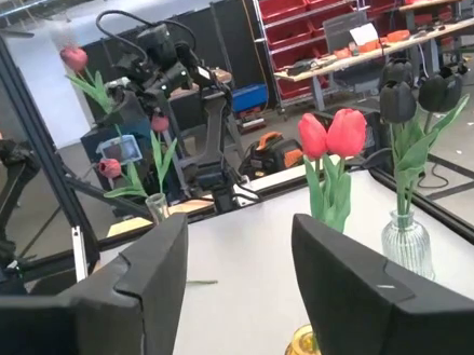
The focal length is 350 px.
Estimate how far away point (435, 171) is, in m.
2.390
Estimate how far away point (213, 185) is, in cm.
86.1
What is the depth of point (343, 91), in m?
3.559
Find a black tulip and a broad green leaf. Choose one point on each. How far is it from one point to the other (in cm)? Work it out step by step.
Black tulip: pixel (397, 101), depth ≈ 35.7 cm
Broad green leaf: pixel (311, 178), depth ≈ 36.2 cm
Difference across the image ≈ 11.8 cm
Depth difference = 36.2 − 35.7 = 0.5 cm
Distance = √(difference across the image² + depth difference²) = √(11.8² + 0.5²) = 11.8 cm
